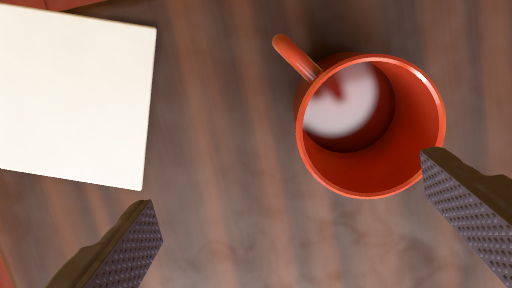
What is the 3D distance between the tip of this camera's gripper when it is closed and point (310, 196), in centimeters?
17.0

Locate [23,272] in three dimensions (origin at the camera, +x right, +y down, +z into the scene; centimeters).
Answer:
(-21.9, 12.1, 40.3)

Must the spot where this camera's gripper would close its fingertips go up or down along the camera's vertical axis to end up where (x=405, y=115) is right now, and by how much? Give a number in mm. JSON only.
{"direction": "up", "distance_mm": 47}

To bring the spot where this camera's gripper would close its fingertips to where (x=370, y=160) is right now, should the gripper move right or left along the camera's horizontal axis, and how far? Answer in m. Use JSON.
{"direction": "right", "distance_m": 0.073}

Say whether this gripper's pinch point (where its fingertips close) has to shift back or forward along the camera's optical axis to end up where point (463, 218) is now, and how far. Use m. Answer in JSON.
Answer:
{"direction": "back", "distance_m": 0.051}

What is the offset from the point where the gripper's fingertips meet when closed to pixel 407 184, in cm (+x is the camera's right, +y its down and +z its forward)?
(8.0, -0.1, 5.9)

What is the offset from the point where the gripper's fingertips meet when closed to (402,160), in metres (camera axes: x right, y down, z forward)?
(0.086, -0.015, 0.086)

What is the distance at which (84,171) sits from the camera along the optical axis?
370 mm

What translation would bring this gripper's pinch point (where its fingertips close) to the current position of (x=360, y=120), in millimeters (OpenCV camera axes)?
(71, -45, 142)

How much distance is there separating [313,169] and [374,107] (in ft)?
0.357

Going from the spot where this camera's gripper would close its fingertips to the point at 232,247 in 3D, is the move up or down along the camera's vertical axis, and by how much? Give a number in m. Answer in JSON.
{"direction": "down", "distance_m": 0.068}

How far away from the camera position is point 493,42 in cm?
33.4

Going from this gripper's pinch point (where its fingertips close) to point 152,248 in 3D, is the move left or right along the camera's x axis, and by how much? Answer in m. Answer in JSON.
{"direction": "left", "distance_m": 0.062}

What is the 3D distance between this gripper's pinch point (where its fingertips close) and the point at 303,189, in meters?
0.167

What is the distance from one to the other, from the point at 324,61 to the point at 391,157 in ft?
0.277

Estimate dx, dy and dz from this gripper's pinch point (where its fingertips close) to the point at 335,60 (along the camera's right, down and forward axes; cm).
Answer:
(3.6, -7.9, 6.7)

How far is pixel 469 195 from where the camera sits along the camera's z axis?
0.144 m

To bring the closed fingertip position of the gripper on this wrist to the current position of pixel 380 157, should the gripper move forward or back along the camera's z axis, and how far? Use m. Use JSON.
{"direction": "forward", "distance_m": 0.115}

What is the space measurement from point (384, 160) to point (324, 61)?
0.084 meters

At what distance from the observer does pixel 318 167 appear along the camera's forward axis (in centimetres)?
28.0
